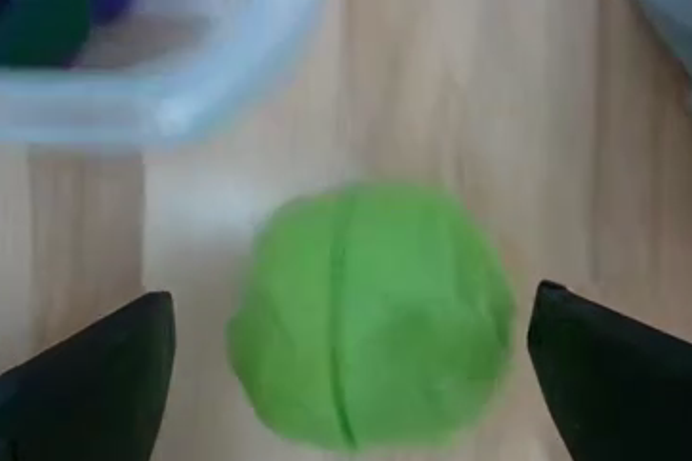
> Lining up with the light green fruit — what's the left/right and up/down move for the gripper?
0.3 cm right, 0.6 cm up
